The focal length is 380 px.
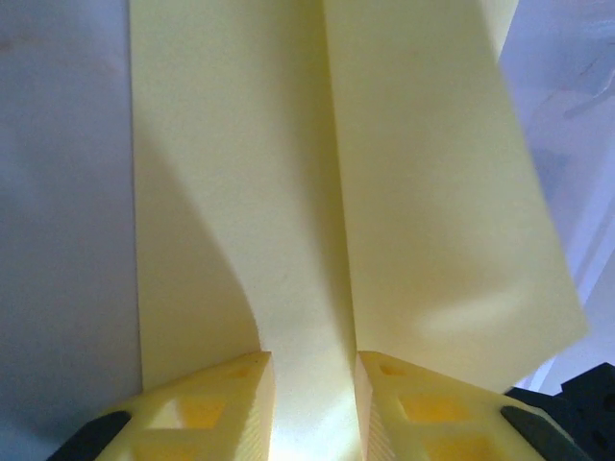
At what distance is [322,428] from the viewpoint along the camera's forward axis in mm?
127

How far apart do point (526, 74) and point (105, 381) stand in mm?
156

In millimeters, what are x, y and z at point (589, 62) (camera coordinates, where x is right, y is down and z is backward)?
(131, -78, -174)

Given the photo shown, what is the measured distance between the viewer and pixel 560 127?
0.182 meters

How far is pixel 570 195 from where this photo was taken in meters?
0.246

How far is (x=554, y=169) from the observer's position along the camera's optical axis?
0.200 metres

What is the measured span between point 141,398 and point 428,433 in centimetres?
5.0

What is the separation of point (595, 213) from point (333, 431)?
33.5 centimetres

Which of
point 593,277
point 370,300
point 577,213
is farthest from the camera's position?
point 593,277

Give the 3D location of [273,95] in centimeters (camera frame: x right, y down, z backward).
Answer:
(-0.7, -2.5, -7.1)

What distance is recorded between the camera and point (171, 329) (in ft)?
0.230

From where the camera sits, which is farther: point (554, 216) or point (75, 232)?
point (554, 216)

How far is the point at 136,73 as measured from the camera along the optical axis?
2.04 inches

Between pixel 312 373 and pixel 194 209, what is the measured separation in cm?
6.7

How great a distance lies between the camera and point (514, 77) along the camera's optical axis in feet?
0.421

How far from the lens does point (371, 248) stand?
11.1cm

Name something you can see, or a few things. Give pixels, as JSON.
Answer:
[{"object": "sheet", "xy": [432, 240]}]

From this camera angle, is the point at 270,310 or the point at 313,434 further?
the point at 313,434
